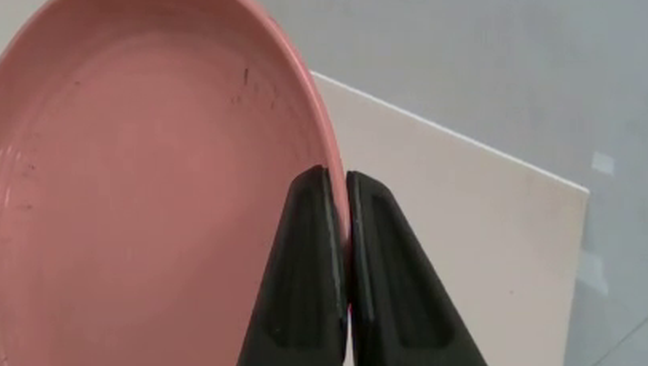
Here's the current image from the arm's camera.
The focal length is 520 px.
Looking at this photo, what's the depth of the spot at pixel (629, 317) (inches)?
30.3
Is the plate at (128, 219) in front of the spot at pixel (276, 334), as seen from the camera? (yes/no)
no
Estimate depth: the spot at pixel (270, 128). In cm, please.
13.7
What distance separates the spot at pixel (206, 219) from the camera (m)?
0.148
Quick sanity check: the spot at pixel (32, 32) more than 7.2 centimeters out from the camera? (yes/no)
yes
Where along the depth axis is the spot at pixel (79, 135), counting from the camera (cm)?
17.4
